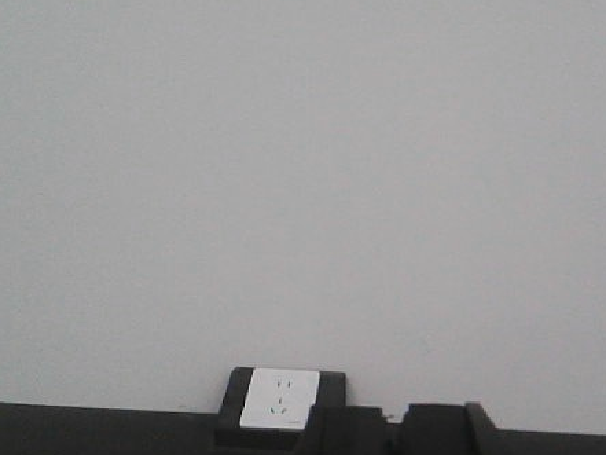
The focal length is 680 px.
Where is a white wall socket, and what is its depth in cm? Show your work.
Location: (279, 397)
Opposite edges: (246, 397), (315, 400)
Apparent span = √((315 - 246)² + (400 - 397)²) = 69 px
Actual span ≈ 8.4 cm
Distance = focal length · actual span / apparent span = 680 · 8.4 / 69 = 82.8 cm
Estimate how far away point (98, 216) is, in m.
0.836
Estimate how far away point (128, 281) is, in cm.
85.3
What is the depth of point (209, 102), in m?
0.801
